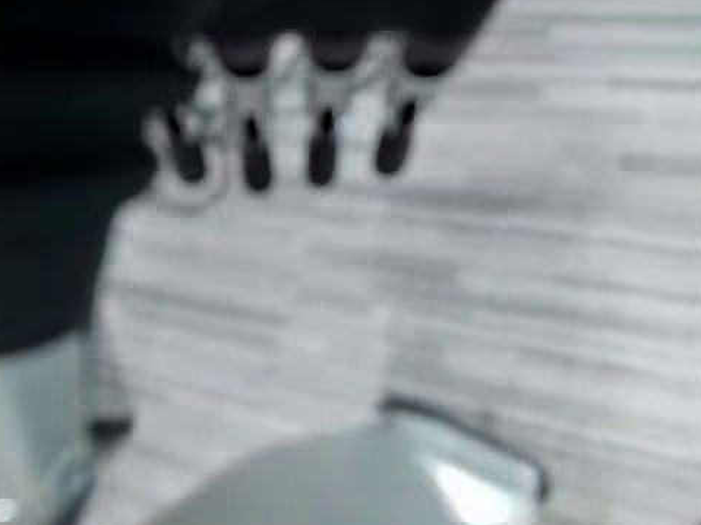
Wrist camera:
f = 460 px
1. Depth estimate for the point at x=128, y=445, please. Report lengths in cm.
The point at x=128, y=445 sits about 66.4 centimetres away.
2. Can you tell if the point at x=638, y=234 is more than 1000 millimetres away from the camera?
no
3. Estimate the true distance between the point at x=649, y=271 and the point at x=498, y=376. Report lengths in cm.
Just about 22.4 centimetres.
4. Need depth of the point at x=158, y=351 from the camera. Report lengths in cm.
70.9 centimetres, roughly.
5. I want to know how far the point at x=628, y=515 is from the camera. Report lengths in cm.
About 53.1 centimetres from the camera.
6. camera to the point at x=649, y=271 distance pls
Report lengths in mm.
Roughly 616 millimetres.
